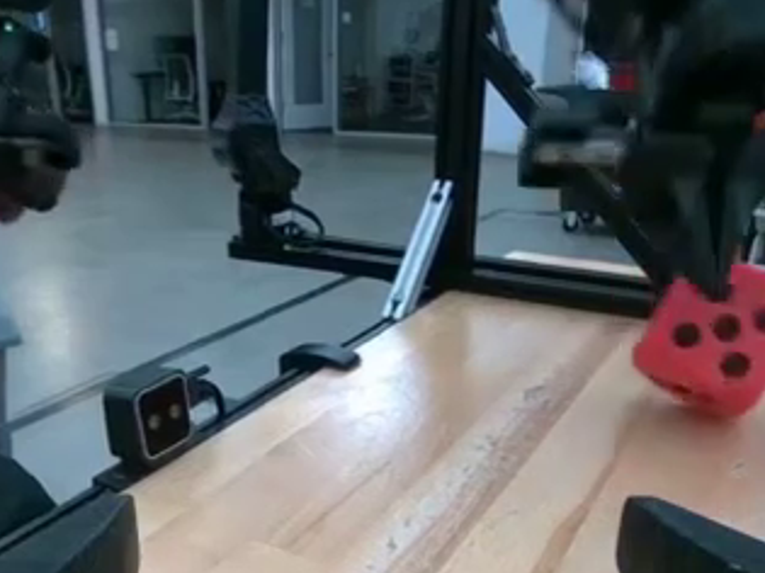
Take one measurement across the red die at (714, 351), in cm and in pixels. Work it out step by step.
Actual size ≈ 9.5 cm
Endpoints: (685, 401), (763, 269)
Apparent size = √((763 − 685)² + (401 − 269)²) = 153 px
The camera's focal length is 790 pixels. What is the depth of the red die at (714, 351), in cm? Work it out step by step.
Distance from the camera = focal length × actual size ÷ apparent size = 790 × 9.5 ÷ 153 = 49.1 cm
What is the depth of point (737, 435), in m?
0.500
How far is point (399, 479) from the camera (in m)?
0.453
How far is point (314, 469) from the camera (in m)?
0.463
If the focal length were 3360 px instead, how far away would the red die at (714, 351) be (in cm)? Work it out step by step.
Distance from the camera = focal length × actual size ÷ apparent size = 3360 × 9.5 ÷ 153 = 208.6 cm
